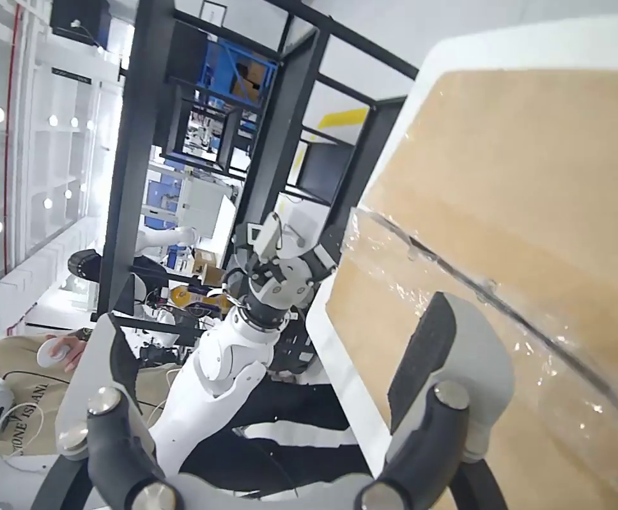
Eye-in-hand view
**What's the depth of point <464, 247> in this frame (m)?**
Approximately 0.201 m.

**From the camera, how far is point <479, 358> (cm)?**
Approximately 7.7 cm.

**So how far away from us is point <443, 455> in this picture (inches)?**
Approximately 2.4 in.

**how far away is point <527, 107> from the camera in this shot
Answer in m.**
Approximately 0.183 m.

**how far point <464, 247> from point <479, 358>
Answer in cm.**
Approximately 13.9 cm.

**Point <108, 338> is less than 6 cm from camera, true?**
Nope.

